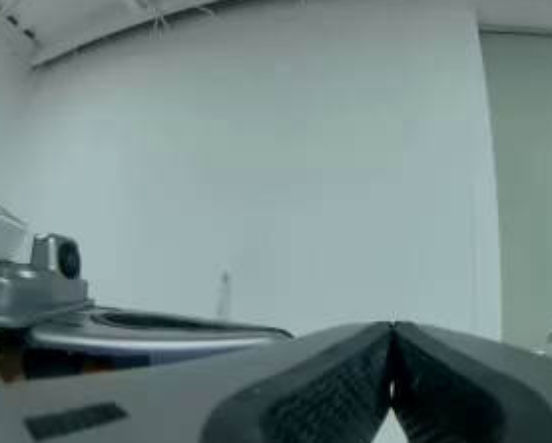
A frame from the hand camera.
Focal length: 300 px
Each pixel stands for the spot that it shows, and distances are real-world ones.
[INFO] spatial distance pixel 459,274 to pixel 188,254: 1.2 meters
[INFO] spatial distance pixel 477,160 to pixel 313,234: 0.7 meters
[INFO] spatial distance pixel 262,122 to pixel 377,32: 0.7 meters
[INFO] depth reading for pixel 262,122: 1.4 meters
